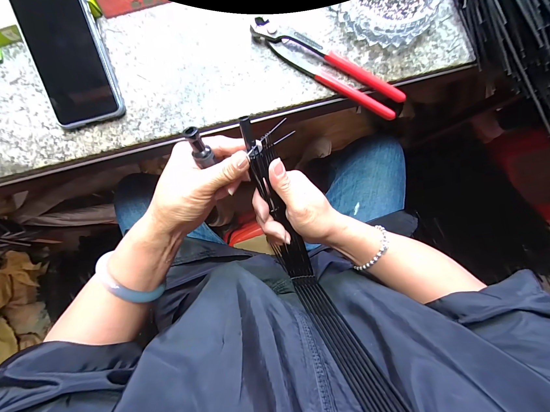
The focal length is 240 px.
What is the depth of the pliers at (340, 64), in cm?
28.3
